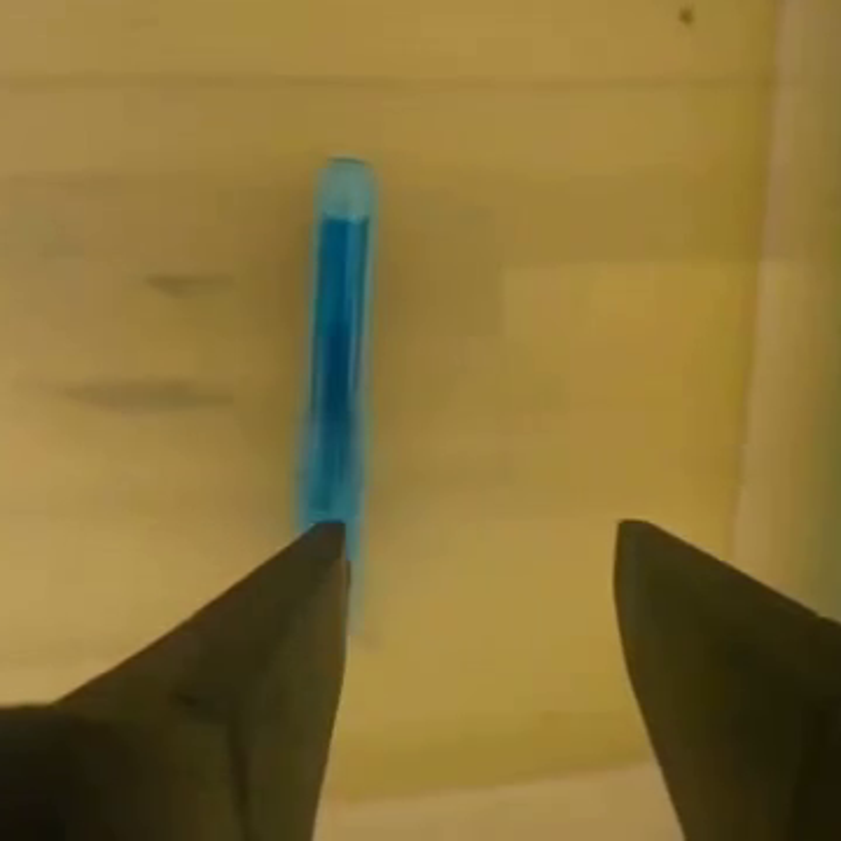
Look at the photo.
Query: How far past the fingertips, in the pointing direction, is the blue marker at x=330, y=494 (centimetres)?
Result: 3.2 cm.
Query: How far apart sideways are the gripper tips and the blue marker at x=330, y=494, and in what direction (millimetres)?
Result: Estimate: 26 mm to the left.
